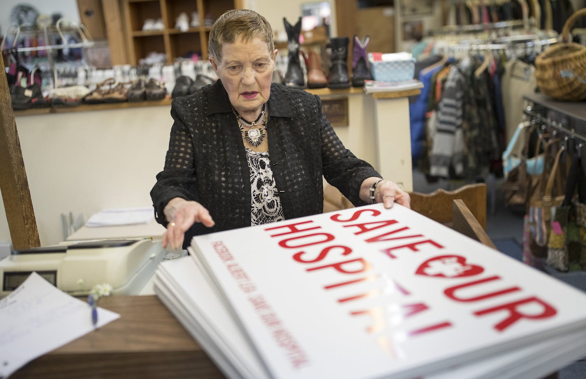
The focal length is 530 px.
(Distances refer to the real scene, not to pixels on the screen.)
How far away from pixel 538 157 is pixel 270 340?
3.09 meters

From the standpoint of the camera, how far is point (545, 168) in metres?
3.01

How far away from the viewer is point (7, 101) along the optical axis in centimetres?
161

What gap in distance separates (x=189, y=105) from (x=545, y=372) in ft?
3.94

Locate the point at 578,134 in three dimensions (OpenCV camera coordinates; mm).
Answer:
(1481, -284, 2760)

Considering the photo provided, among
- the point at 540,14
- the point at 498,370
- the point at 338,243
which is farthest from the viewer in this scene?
the point at 540,14

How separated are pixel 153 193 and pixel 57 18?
656 centimetres

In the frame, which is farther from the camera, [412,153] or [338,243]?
[412,153]

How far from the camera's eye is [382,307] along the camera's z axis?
80 cm

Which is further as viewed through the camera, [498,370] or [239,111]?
[239,111]

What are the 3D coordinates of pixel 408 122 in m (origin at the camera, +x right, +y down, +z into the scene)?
(0.65, -0.38, 2.98)

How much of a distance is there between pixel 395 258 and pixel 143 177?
2.56m

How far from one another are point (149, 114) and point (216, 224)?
1.78 meters

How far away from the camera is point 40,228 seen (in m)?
3.39

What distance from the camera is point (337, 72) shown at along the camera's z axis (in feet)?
9.74

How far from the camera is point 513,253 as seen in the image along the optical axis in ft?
11.5

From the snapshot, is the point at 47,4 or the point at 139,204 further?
the point at 47,4

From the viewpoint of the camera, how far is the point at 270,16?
592 centimetres

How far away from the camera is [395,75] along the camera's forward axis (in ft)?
9.72

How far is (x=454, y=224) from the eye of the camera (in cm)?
130

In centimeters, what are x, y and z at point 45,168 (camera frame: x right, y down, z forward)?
(-152, -13, 326)

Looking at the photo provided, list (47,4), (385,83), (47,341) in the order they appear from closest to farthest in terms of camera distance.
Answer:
1. (47,341)
2. (385,83)
3. (47,4)

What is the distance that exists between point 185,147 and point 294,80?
1.58 meters
